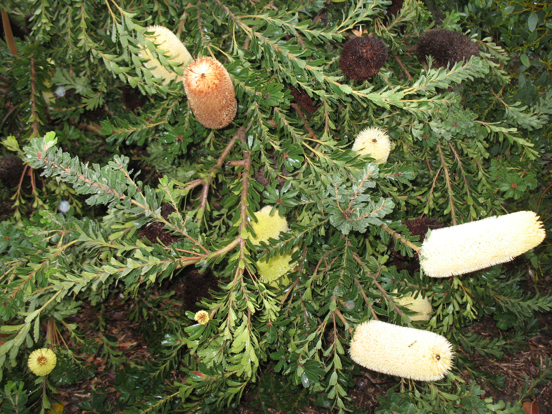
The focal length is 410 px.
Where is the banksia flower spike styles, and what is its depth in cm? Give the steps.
Position in the image: (480, 243)
Endpoints: (420, 261), (541, 226)
Span in pixels = √((541 - 420)² + (261 - 226)²) = 126 px
Physical span ≈ 15.9 cm
Depth = focal length · physical span / span in pixels = 410 · 15.9 / 126 = 51.7 cm
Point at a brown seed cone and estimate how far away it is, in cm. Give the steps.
Position in the image: (210, 93)
Endpoints: (199, 58), (222, 127)
Span in pixels = √((222 - 199)² + (127 - 58)²) = 73 px
Physical span ≈ 10.2 cm
Depth = focal length · physical span / span in pixels = 410 · 10.2 / 73 = 57.3 cm
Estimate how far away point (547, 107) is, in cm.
78.8
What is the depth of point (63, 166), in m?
0.500
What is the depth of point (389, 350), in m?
0.554
